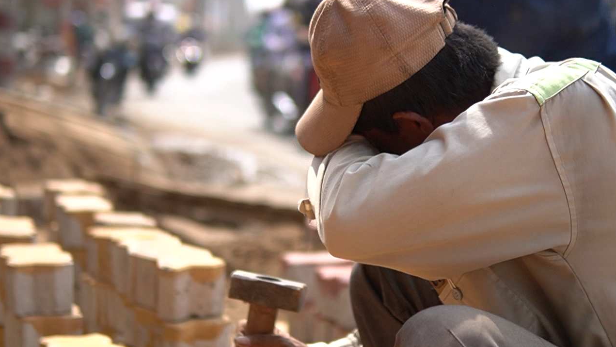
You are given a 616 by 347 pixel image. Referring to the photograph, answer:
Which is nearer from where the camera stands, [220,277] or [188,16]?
[220,277]

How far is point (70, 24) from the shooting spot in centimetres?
1831

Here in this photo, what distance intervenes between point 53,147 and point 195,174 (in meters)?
1.28

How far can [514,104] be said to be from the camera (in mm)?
1416

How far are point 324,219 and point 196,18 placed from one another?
1612 inches

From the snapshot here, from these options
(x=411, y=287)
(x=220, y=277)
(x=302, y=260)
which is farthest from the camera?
(x=302, y=260)

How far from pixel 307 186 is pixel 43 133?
18.6 ft

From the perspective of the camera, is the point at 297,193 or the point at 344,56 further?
the point at 297,193

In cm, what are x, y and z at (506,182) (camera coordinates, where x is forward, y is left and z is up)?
(141, -32, -1)

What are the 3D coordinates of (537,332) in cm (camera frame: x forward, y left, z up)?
(156, -41, -28)

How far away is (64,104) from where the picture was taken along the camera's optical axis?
11.7 m

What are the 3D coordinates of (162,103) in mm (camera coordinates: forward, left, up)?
(15092, 2458, 1186)

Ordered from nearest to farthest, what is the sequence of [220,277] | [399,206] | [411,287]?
[399,206] < [411,287] < [220,277]

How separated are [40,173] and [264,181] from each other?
1891mm

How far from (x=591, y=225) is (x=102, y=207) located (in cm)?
210

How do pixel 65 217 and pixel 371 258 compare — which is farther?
pixel 65 217

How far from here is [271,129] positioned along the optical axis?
1178cm

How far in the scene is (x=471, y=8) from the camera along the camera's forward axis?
9.54 ft

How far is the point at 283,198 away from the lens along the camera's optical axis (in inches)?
252

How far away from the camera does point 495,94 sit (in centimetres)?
146

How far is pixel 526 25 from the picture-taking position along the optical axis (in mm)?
2846

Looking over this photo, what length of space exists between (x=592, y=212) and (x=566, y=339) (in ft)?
0.88

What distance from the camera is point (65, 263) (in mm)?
2392
